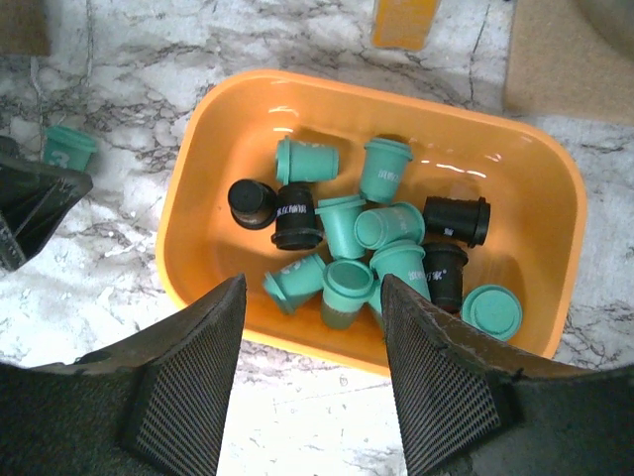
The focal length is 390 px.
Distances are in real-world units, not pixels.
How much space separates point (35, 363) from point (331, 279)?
0.249m

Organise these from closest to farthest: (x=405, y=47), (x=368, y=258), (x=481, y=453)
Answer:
(x=481, y=453) < (x=368, y=258) < (x=405, y=47)

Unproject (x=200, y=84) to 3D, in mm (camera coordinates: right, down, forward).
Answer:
(-96, -126, 314)

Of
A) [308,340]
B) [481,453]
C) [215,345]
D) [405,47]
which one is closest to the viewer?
[481,453]

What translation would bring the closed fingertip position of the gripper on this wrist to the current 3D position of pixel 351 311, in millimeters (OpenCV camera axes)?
(26, 29, 104)

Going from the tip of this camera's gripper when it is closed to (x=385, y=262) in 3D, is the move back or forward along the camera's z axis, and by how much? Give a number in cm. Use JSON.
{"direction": "forward", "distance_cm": 9.5}

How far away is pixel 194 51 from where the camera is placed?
12.45 inches

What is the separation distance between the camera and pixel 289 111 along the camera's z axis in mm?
280

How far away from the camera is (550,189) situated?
24.4cm

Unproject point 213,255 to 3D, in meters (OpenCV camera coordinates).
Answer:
(-0.079, 0.011, 0.292)

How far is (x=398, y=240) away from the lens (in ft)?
0.819

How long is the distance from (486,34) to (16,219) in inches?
13.89

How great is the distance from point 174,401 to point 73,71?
347 mm

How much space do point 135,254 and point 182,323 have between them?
0.777 feet

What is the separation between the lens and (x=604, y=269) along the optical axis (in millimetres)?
282

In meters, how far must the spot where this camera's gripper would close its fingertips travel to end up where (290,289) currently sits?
0.114

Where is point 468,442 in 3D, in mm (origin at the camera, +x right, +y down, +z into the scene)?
(25, 33, 64)

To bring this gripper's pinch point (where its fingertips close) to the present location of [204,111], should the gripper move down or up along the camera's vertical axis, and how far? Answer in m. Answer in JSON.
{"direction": "up", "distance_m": 0.098}

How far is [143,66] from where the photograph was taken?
0.318 metres

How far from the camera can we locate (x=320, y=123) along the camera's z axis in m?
0.286

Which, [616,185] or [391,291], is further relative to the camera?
[616,185]

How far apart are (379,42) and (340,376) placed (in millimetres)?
254

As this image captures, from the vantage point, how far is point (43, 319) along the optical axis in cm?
30.6

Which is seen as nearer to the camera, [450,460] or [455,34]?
[450,460]

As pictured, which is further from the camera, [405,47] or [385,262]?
[405,47]

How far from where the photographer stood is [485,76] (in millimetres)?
299

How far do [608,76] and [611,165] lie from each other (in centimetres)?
6.4
